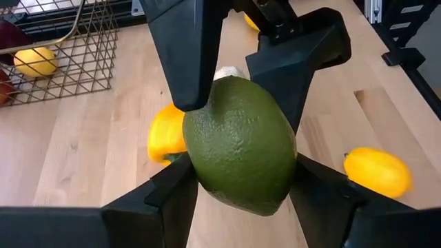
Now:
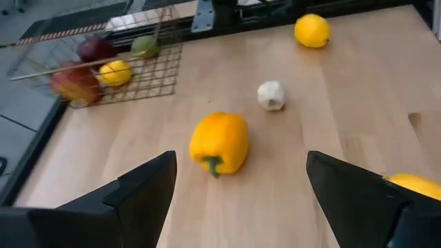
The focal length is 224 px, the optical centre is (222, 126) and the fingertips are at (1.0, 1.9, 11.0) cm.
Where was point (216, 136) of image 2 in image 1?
[177, 130]
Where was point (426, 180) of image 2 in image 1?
[377, 150]
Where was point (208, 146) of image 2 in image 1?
[170, 143]
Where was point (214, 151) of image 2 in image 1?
[177, 148]
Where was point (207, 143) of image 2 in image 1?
[169, 140]
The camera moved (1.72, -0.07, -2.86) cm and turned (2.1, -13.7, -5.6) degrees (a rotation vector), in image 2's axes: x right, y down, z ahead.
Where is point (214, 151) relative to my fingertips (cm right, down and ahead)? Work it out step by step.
Match in image 1: (177, 148)
Lens distortion: small
With the camera's turn undone = (177, 148) rotated by (-2.1, 13.7, 5.6) degrees = (229, 154)
Parallax in x = 229 - 214 = 15 px
Pixels from centre = 229 - 222 = 7 px
Depth = (focal length × move right - pixels from centre × move ahead) / parallax = (224 × 1.72 - 7 × (-2.86)) / 15 = (385.28 - (-20.02)) / 15 = 405.3 / 15 = 27.0 cm
Right of the camera = (x - centre x) × depth / focal length = (214 - 222) × 27.0 / 224 = -1.0 cm
Down from the camera = (y - centre y) × depth / focal length = (151 - 126) × 27.0 / 224 = 3.0 cm
From the fingertips = (right, down, depth) - fingertips = (-1.0, 3.0, 27.0) - (1.0, 1.9, 11.0) = (-2.0, 1.1, 16.0) cm
Between the fingers? no
